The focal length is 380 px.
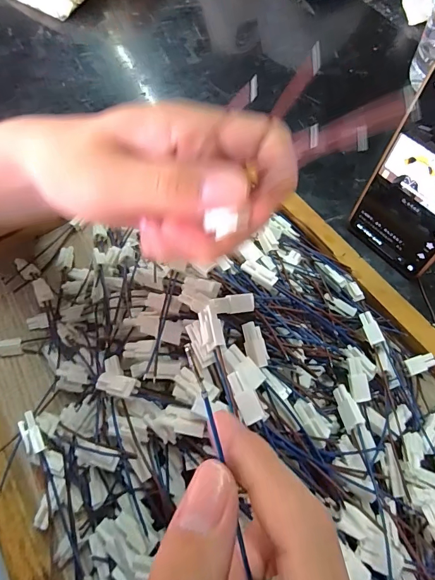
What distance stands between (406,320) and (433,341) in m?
0.023

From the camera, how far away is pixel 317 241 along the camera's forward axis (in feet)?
1.049

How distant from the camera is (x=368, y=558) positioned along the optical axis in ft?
0.665

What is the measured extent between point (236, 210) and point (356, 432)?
0.162 metres

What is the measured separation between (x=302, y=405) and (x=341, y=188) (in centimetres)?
23.6

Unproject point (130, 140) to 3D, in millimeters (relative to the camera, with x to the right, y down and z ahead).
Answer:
(-35, -64, 154)

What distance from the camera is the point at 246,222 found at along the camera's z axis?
6.02 inches

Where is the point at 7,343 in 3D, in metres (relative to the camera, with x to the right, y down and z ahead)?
(-0.155, 0.033, 0.322)

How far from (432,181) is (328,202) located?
4.60 inches

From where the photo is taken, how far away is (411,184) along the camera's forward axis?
0.873ft

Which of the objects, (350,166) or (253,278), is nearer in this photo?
(253,278)

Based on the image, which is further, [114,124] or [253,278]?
[253,278]

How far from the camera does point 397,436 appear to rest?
24.8 cm

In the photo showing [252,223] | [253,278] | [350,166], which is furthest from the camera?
[350,166]

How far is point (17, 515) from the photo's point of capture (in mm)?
269

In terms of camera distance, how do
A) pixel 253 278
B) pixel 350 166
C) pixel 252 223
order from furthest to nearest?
1. pixel 350 166
2. pixel 253 278
3. pixel 252 223

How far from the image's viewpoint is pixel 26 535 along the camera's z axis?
265 millimetres

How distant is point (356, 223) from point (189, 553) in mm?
287

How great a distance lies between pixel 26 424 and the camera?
0.892 ft

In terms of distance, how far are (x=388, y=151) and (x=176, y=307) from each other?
7.77 inches

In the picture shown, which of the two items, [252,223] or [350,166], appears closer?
[252,223]

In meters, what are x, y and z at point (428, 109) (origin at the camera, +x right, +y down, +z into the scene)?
(0.237, -0.203, 0.365)

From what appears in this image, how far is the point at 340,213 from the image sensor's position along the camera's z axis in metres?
0.353
